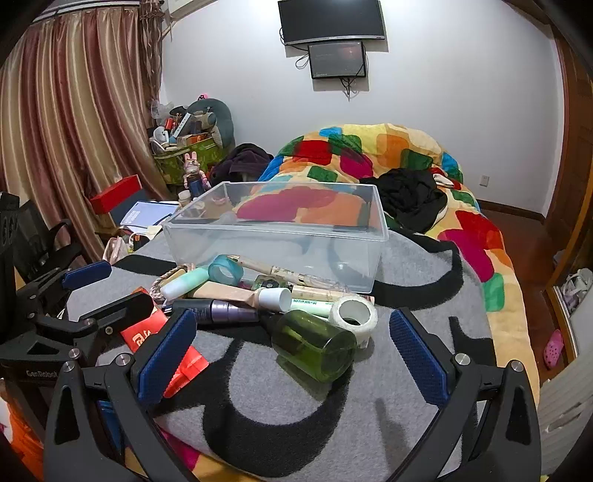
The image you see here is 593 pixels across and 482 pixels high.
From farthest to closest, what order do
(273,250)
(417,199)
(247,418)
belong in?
(417,199)
(273,250)
(247,418)

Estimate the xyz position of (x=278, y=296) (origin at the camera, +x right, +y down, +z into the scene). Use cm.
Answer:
(-1.1, 4.3, 19.1)

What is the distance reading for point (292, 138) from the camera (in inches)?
69.45

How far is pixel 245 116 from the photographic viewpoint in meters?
1.737

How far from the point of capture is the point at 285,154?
35.38 inches

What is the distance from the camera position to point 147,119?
1.607 m

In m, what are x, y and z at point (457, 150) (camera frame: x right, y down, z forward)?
(1.311, -0.751, 1.337)

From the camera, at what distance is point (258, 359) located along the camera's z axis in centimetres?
17.8

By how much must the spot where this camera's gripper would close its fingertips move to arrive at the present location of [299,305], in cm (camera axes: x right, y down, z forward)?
(0.6, 2.0, 8.4)

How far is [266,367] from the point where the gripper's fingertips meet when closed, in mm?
80

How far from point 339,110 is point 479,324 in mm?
1740

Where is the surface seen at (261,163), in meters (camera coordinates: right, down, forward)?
(-0.150, -0.408, 1.074)

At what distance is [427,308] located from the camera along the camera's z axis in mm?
208

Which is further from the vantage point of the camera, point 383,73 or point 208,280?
point 383,73

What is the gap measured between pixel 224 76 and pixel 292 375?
2.168 meters

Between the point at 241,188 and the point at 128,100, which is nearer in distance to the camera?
the point at 241,188

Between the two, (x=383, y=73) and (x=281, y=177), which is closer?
(x=281, y=177)

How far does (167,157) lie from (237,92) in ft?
2.702

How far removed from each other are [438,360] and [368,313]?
0.367ft

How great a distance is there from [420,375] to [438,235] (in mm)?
555

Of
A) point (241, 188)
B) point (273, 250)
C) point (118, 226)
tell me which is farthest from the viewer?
point (118, 226)

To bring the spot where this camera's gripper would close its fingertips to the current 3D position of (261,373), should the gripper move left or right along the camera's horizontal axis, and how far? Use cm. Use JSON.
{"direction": "left", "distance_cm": 2.6}

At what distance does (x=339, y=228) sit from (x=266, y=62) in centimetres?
178.8

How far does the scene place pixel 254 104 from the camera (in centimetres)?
164.7

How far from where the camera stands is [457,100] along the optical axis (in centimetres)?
109.3

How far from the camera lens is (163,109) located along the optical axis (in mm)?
1652

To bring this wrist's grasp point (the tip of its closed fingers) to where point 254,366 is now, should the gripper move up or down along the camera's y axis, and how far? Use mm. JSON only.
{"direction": "down", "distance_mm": 64}
